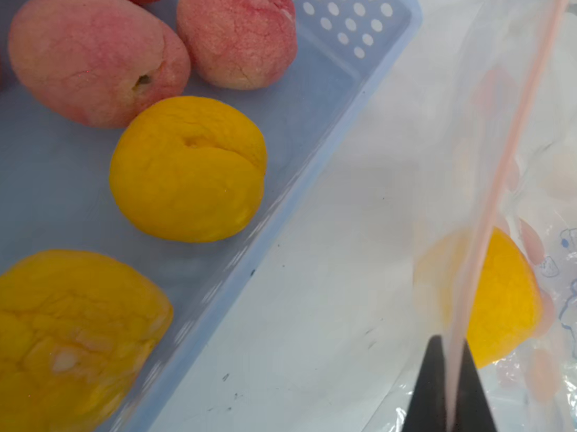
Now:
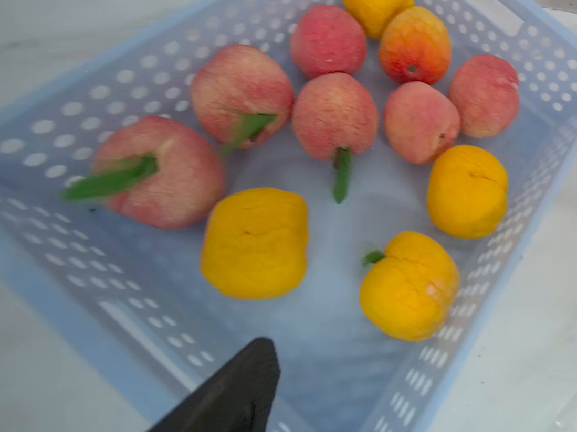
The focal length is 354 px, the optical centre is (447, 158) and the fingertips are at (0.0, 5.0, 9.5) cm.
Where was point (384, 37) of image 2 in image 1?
out of view
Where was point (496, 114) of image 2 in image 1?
[252, 51]
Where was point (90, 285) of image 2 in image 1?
out of view
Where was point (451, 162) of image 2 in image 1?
[152, 123]
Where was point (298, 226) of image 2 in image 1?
out of view
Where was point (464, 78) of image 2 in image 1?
out of view
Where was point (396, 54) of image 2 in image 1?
out of view
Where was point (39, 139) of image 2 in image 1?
out of view
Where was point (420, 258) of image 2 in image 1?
[45, 304]
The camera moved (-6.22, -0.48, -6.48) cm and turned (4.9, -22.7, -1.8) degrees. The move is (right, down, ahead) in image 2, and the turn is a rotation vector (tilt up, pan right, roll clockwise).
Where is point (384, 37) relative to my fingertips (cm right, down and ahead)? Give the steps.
Match in image 1: out of view, so can't triangulate
Depth ≈ 29.5 cm
Right of the camera ≈ -5.3 cm
Down from the camera ≈ -9.5 cm
From the fingertips = (right, down, depth) − fingertips = (-5.3, -9.5, 29.5) − (0.0, 5.0, 9.5) = (-5.3, -14.5, 20.0) cm
Between the fingers? no
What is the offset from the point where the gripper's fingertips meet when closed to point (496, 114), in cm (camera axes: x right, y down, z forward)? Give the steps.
Match in image 1: (252, 51)
Lens distortion: small
Without the rotation = (252, 51) rotated by (-4.9, 22.7, 1.8) degrees = (413, 91)
Parallax in x = 413 − 496 = -83 px
Pixels from centre = 413 − 447 = -34 px
Depth = (focal length × move right − pixels from centre × move ahead) ÷ parallax = (354 × (-6.22) − (-34) × (-6.48)) ÷ (-83) = (-2201.88 − 220.32) ÷ (-83) = -2422.2 ÷ (-83) = 29.2 cm
Right of the camera = (x − centre x) × depth ÷ focal length = (496 − 447) × 29.2 ÷ 354 = 4.0 cm
Down from the camera = (y − centre y) × depth ÷ focal length = (114 − 158) × 29.2 ÷ 354 = -3.6 cm
From the fingertips = (right, down, depth) − fingertips = (4.0, -3.6, 29.2) − (0.0, 5.0, 9.5) = (4.0, -8.6, 19.7) cm
Between the fingers? no
